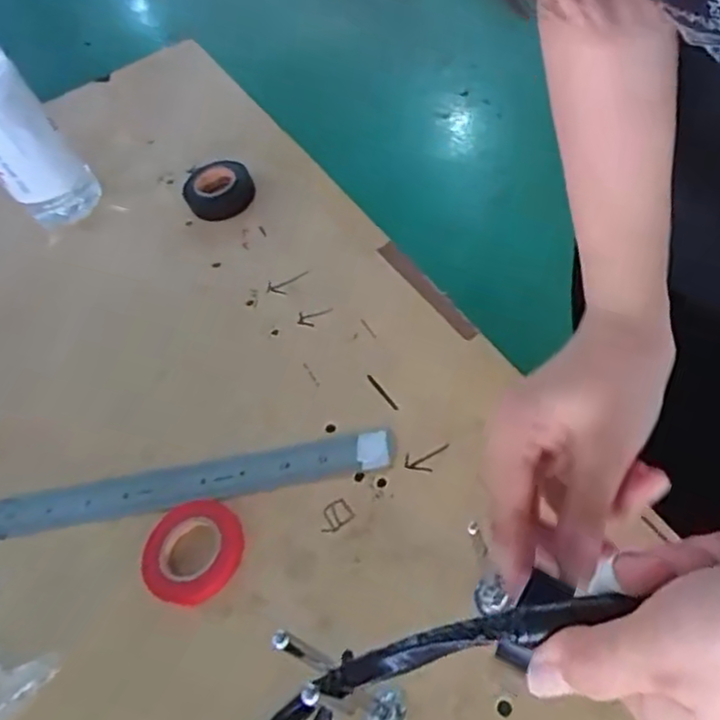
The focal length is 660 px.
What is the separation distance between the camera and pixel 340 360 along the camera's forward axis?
1.630ft

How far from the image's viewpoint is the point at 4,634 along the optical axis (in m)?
0.425

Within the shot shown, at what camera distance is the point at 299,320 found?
20.53 inches

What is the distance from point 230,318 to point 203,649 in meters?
0.227

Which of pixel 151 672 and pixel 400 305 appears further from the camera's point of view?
pixel 400 305

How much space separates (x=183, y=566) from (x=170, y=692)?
0.210 ft

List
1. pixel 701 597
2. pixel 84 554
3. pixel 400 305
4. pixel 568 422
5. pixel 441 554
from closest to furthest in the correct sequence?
pixel 701 597, pixel 568 422, pixel 441 554, pixel 84 554, pixel 400 305

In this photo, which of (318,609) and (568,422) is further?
(318,609)

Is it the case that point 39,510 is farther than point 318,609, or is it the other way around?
point 39,510

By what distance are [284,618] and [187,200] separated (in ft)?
1.205

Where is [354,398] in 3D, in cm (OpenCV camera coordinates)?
(0.0, 2.2, 47.8)

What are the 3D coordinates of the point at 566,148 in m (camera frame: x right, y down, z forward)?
(0.116, -0.119, 0.342)

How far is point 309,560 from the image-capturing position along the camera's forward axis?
0.433 m

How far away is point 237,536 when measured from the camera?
446 millimetres

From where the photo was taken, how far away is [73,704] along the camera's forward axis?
42.2 cm

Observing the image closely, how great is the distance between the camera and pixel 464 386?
0.459 metres

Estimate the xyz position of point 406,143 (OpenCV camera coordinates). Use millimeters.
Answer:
(50, -227, 658)

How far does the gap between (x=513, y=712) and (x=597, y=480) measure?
14.9 centimetres

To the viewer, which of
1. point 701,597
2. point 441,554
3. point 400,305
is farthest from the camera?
point 400,305

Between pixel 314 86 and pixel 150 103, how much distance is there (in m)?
0.180

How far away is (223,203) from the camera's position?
60.4 centimetres

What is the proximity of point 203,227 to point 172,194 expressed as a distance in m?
0.074

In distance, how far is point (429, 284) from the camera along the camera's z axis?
0.517m
